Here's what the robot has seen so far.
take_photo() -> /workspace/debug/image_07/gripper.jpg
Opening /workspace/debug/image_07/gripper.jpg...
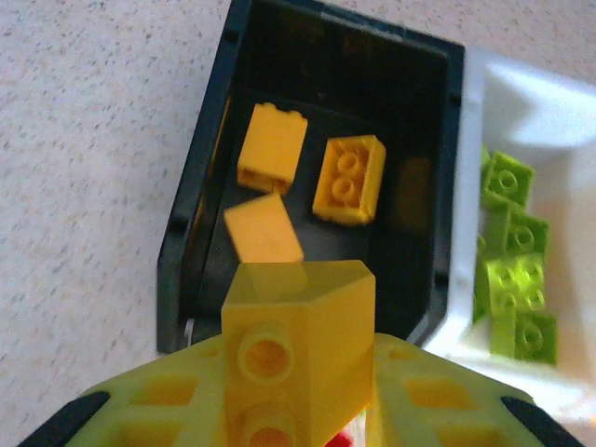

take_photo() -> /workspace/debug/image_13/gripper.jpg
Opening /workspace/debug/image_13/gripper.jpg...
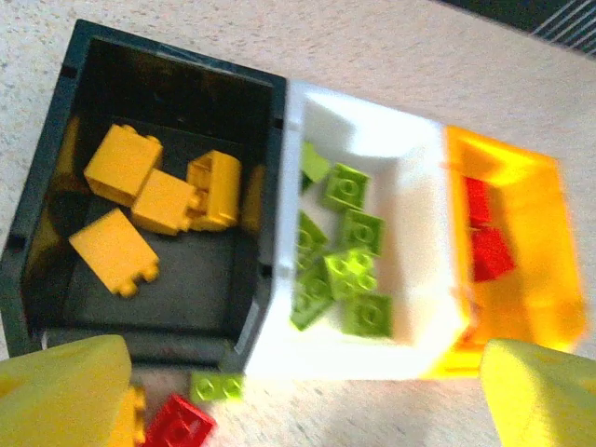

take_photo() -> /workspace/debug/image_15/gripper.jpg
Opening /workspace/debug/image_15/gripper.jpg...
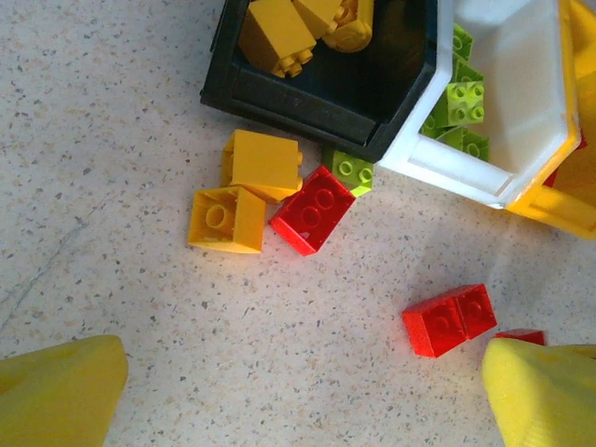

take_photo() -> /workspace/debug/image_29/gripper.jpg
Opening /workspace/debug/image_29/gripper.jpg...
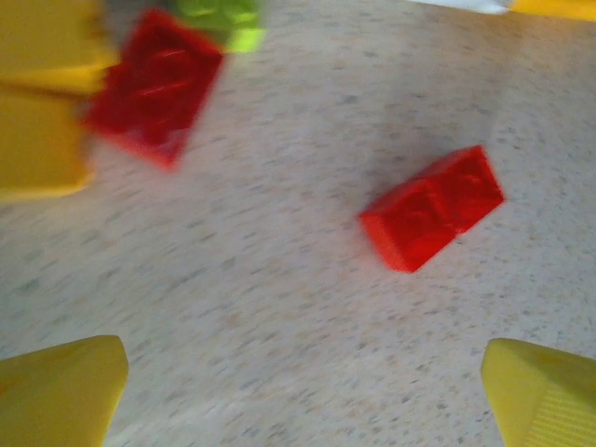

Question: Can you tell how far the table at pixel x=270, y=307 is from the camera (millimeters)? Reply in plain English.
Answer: The depth is 162mm.

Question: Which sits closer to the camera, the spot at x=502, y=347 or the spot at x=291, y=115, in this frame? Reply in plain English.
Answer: Pretty sure it's the spot at x=502, y=347.

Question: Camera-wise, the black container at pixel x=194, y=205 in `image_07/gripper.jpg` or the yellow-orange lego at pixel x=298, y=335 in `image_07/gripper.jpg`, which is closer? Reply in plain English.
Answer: It's the yellow-orange lego.

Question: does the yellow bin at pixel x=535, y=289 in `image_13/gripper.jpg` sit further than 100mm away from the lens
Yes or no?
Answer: yes

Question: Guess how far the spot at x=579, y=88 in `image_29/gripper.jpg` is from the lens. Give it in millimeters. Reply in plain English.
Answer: Depth: 227mm.

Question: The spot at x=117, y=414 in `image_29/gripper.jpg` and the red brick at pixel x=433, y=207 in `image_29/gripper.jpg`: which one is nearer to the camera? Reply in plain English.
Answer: the spot at x=117, y=414 in `image_29/gripper.jpg`

